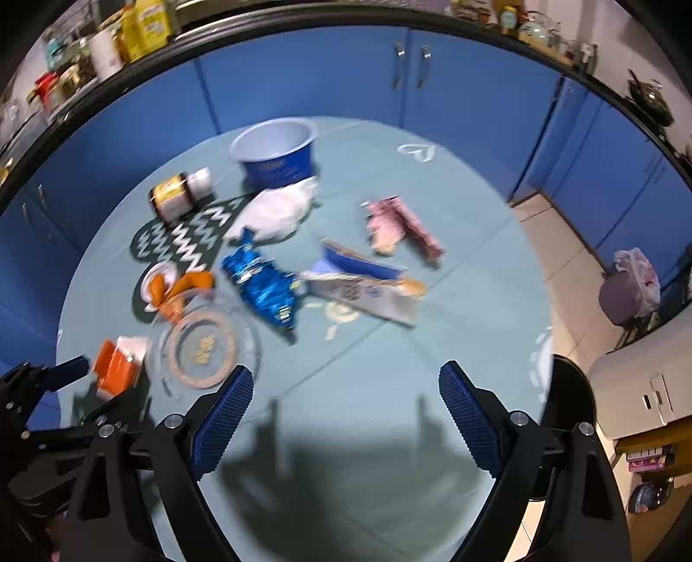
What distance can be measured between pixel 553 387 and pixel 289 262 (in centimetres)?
46.6

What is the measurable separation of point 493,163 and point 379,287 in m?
0.899

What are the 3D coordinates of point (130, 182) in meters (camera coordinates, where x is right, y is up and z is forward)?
(-0.368, 0.191, 0.313)

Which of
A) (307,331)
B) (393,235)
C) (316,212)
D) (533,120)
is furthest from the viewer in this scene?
(533,120)

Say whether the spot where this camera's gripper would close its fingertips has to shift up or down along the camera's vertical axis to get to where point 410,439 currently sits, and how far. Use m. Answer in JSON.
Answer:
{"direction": "down", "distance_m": 0.054}

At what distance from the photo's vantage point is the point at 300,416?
15.4cm

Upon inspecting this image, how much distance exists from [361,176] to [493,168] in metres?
0.807

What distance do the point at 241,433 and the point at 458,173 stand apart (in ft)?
1.079

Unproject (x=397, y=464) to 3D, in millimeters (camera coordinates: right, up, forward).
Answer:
(32, -105, 137)

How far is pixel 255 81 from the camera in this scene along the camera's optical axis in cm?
29.9

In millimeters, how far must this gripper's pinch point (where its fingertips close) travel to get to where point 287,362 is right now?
58

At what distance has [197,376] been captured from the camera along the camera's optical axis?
0.165 m

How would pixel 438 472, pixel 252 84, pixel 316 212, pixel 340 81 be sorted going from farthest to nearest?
pixel 340 81 > pixel 252 84 > pixel 316 212 > pixel 438 472

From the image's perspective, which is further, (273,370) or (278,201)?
(278,201)

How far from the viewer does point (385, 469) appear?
0.136 metres

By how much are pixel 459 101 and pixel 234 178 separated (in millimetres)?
571

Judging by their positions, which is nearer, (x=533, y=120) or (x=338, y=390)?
(x=338, y=390)

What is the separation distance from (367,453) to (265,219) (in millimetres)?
189

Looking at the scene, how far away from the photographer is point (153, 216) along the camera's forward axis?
251mm

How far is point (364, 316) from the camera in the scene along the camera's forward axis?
0.611 ft

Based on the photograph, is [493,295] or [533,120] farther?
[533,120]

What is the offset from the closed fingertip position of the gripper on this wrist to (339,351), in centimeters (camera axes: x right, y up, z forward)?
(-0.5, -0.2, 4.5)

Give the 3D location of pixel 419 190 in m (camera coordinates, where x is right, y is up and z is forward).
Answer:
(0.075, 0.105, 0.249)

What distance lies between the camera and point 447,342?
175 millimetres

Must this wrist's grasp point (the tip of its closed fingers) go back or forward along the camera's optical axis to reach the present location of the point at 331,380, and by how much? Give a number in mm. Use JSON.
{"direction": "forward", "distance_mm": 36}

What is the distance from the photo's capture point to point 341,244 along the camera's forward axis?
21.7cm

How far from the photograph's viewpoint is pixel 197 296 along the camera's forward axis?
0.197 m
